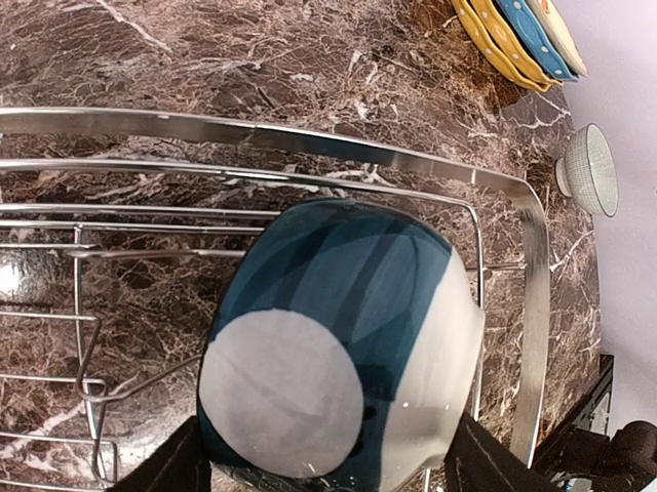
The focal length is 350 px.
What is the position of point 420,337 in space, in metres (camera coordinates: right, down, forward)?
(0.022, 0.020, 0.075)

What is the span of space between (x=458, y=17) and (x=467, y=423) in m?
0.372

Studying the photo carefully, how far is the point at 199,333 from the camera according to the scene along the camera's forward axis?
6.96 inches

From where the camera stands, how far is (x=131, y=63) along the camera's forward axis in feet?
0.541

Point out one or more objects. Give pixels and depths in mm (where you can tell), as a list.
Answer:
- dish rack (359, 154)
- teal-and-white bowl (338, 379): 71 mm

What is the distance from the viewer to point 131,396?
0.517 ft

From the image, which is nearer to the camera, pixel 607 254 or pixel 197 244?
pixel 197 244

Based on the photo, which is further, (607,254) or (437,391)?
(607,254)

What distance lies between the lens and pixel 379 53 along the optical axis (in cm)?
24.2

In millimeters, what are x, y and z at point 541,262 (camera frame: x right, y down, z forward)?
(98, 7, 134)

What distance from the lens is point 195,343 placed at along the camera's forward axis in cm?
17.6

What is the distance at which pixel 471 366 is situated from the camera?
0.086 m

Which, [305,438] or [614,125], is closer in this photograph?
[305,438]

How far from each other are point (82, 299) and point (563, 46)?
40.7cm

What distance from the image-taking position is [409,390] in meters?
0.072

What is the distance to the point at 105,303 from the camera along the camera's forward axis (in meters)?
0.156

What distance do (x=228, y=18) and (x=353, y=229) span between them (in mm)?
189

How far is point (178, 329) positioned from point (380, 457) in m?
0.136
